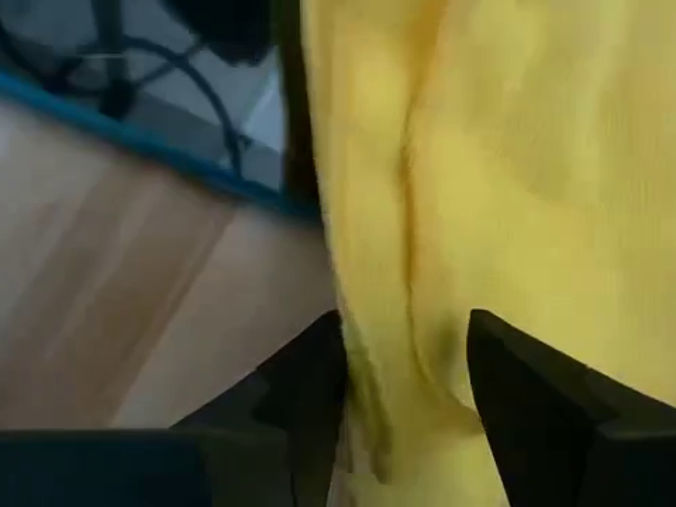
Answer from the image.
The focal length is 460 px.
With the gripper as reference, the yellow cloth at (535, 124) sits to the right.
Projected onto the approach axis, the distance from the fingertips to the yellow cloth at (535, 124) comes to 3.1 centimeters.
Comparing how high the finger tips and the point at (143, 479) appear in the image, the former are higher.
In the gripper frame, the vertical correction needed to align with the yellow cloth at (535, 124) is 4.6 centimeters up.
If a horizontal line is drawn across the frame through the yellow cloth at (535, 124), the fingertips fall below it.
